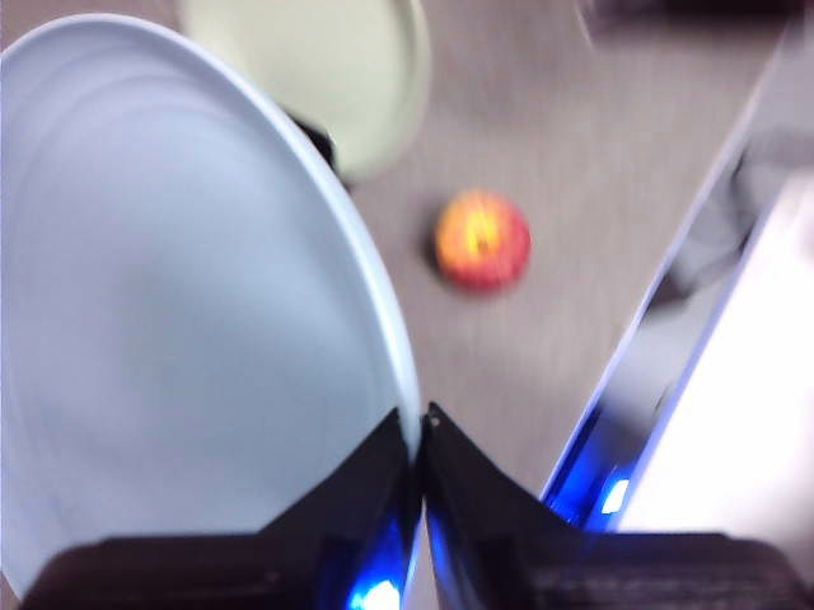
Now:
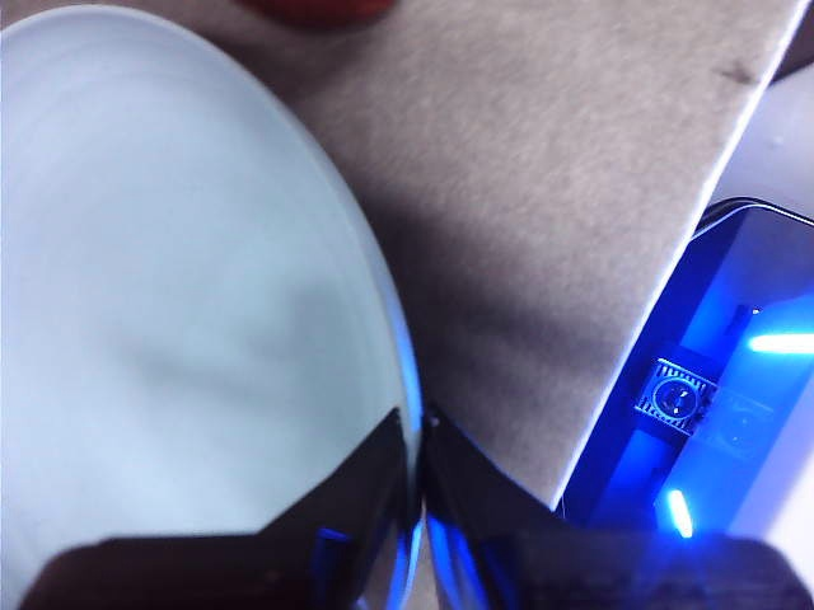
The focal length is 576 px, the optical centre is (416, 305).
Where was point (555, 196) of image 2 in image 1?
[551, 381]
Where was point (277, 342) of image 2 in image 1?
hidden
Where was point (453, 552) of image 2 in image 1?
on the gripper
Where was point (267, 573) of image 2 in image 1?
on the gripper
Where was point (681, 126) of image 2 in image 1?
[597, 364]
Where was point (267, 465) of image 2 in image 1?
hidden
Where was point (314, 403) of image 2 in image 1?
hidden
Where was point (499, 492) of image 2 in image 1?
on the gripper
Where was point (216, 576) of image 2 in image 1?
on the gripper
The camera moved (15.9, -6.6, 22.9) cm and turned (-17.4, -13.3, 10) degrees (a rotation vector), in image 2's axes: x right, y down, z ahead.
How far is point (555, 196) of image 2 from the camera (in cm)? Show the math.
In image 1: (551, 381)
Lens distortion: small
Without the rotation = (551, 381) rotated by (17.4, 13.3, -10) degrees = (703, 164)
Shift in x = 703 − 555 = 148 px
Pixels from centre = 703 − 416 = 287 px
Depth = (focal length × move right − pixels from centre × move ahead) ÷ shift = (576 × 15.9 − 287 × 22.9) ÷ 148 = (9158.4 − 6572.3) ÷ 148 = 2586.1 ÷ 148 = 17.5 cm
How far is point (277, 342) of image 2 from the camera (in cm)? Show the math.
In image 1: hidden, so can't triangulate
Depth ≈ 16.8 cm
